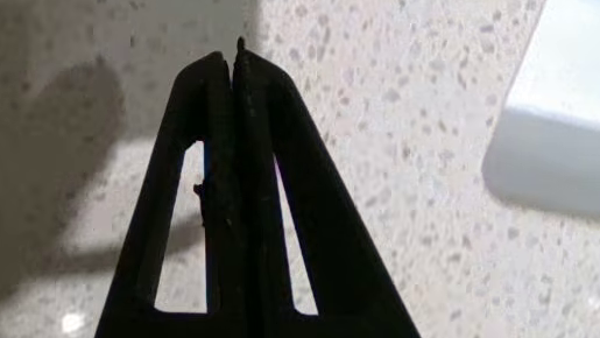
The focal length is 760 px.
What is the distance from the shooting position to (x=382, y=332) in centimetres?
8.6

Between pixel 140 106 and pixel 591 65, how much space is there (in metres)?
0.268

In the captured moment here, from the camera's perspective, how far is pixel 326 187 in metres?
0.108

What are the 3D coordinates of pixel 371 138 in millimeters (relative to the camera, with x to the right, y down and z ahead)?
(22, -10, 247)

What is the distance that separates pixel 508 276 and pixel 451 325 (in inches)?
1.03

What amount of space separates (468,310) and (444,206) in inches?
1.69

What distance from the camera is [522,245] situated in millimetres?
278

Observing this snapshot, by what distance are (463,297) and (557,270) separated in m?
0.035

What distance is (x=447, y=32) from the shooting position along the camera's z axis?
24.0 centimetres

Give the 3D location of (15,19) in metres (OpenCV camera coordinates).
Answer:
(-0.080, -0.042, 0.203)

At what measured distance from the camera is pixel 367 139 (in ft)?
0.810

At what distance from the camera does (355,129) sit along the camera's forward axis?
0.245 m

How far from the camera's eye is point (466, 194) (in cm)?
26.4

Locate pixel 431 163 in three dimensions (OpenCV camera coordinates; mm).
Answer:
(41, -2, 257)

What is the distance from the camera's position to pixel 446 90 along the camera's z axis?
248 millimetres

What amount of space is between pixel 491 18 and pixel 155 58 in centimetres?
10.4

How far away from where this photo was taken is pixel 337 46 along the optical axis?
23.3 cm
